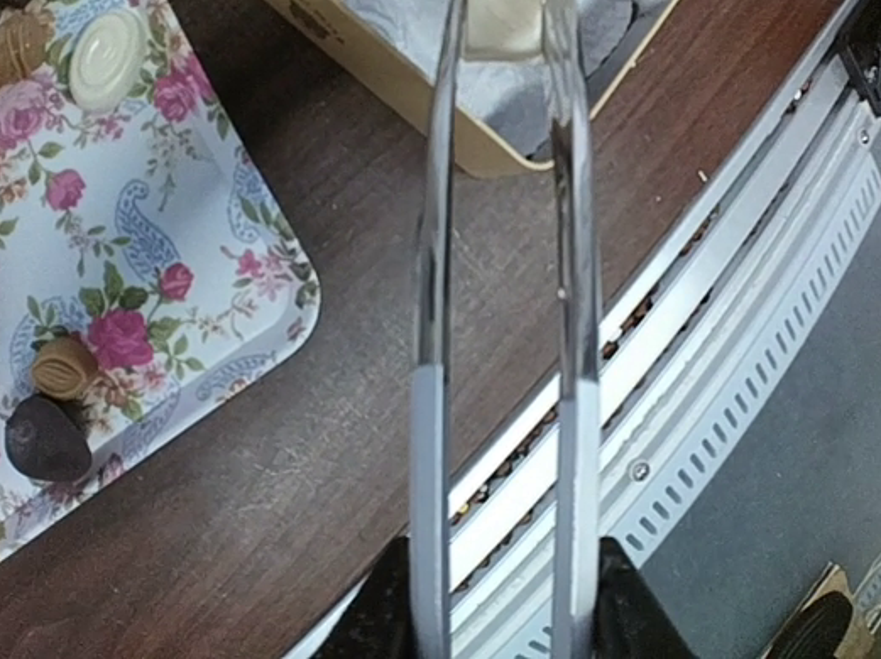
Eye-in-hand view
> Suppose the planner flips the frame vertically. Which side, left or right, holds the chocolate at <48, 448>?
left
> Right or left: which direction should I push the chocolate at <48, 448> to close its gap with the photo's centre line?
right
